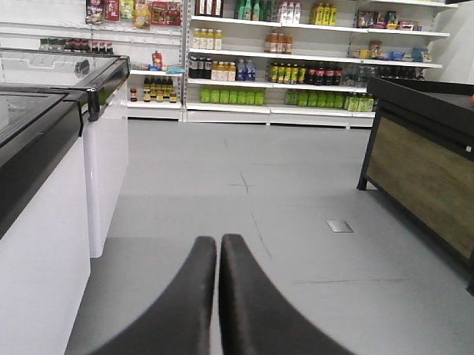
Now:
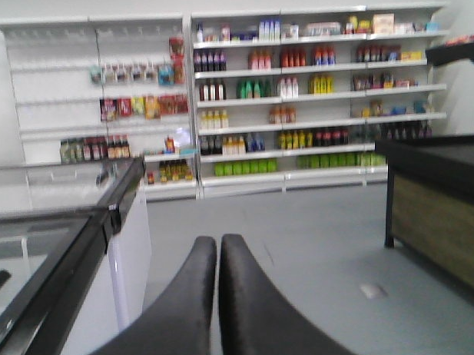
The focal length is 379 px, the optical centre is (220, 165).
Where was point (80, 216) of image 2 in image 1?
[55, 92]
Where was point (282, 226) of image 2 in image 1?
[261, 156]
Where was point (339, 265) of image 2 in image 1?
[311, 197]
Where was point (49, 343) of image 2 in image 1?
[10, 193]
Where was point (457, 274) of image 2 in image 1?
[422, 216]
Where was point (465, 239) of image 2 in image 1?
[438, 184]
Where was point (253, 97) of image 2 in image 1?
[251, 18]
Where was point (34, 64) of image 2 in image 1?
out of view
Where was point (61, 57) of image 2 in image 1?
out of view
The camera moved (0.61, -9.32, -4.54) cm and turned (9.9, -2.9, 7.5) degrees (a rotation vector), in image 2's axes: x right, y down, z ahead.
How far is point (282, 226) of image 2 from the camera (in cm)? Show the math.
Same point in image 1: (261, 156)
Lens distortion: small
Corrected for the turn = (261, 156) rotated by (-9.9, 2.9, -7.5) degrees = (284, 215)
Disparity in y = 215 - 226 = -11 px
Pixels from centre = 215 - 165 = 50 px
Depth = (focal length * move down - pixels from centre * move ahead) / disparity = (379 * (-9.32) - 50 * (-4.54)) / (-11) = (-3532.28 - (-227)) / (-11) = -3305.28 / (-11) = 300.5 cm
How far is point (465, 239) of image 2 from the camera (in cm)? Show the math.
Same point in image 1: (438, 184)
Lens distortion: small
Corrected for the turn = (438, 184) rotated by (-9.9, 2.9, -7.5) degrees = (474, 221)
Disparity in y = 221 - 239 = -18 px
Pixels from centre = 221 - 165 = 56 px
Depth = (focal length * move down - pixels from centre * move ahead) / disparity = (379 * (-9.32) - 56 * (-4.54)) / (-18) = (-3532.28 - (-254.24)) / (-18) = -3278.04 / (-18) = 182.1 cm
